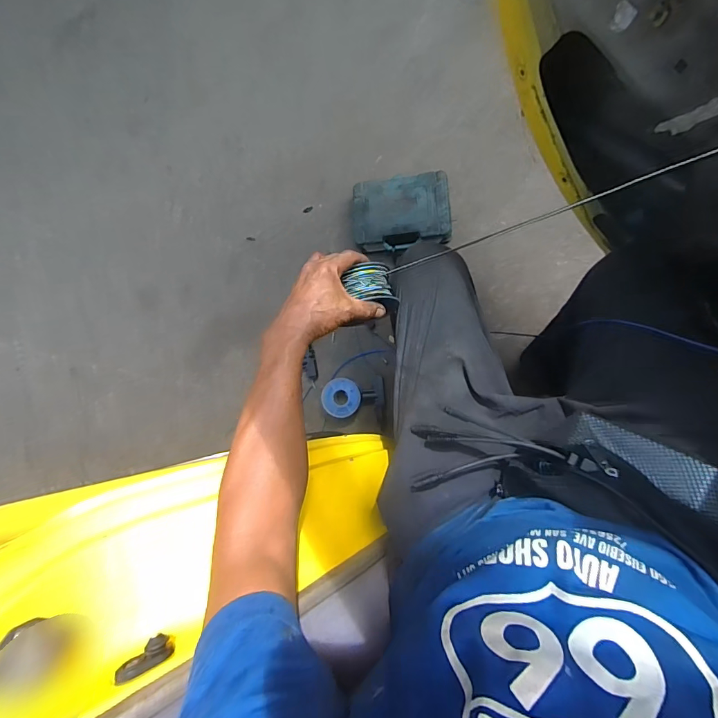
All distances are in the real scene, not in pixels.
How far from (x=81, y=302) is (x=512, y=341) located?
4.008 feet

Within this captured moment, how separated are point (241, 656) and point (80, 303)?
1254 mm

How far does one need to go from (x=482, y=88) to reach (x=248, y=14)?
2.332 feet

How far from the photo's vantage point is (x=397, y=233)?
3.284ft

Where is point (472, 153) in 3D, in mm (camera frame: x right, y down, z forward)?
(298, -538, 1059)

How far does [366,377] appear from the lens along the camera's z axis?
3.451ft

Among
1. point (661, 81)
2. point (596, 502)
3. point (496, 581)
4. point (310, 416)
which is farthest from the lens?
point (310, 416)

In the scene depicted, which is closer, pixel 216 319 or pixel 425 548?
pixel 425 548

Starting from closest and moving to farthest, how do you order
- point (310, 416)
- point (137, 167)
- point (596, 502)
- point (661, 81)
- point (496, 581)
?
point (496, 581)
point (596, 502)
point (661, 81)
point (310, 416)
point (137, 167)

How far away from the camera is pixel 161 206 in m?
1.192

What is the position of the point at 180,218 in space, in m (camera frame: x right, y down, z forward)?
(-0.520, -0.411, 1.181)

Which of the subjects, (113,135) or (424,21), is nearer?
(424,21)

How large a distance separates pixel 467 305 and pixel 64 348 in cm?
123.7

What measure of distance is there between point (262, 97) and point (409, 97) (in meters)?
0.412

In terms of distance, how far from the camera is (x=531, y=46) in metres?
0.531

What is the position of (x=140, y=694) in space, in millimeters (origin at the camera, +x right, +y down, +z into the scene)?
(-168, 258, 312)

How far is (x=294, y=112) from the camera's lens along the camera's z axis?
1.131 metres

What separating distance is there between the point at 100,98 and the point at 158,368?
876 millimetres

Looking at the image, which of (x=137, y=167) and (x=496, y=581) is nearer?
(x=496, y=581)

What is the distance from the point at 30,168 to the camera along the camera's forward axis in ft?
4.247

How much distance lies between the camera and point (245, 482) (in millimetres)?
383

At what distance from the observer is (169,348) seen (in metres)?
1.162

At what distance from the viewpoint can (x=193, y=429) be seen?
44.41 inches
